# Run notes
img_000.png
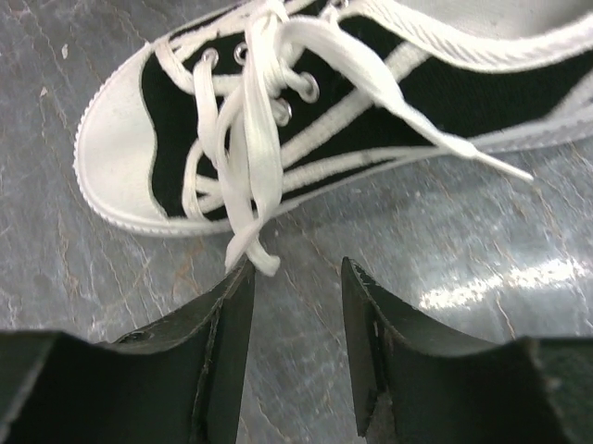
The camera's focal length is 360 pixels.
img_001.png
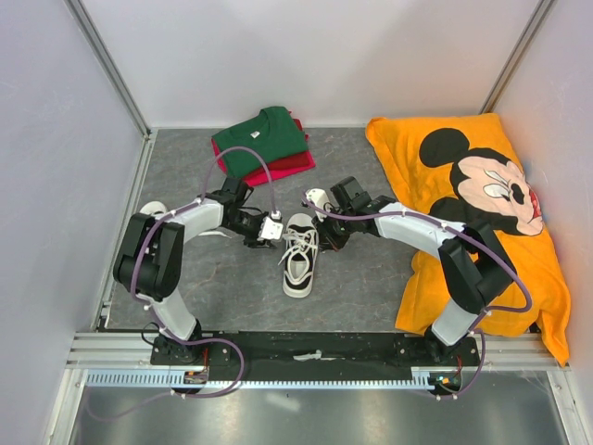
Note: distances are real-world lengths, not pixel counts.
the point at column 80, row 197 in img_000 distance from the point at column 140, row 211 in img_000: 0.080 m
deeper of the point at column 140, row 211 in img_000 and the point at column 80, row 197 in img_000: the point at column 80, row 197 in img_000
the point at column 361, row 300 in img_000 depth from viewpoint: 0.105 m
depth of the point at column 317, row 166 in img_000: 0.122 m
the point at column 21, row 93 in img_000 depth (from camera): 0.218 m
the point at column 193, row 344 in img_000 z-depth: 0.069 m
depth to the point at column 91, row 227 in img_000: 0.206 m
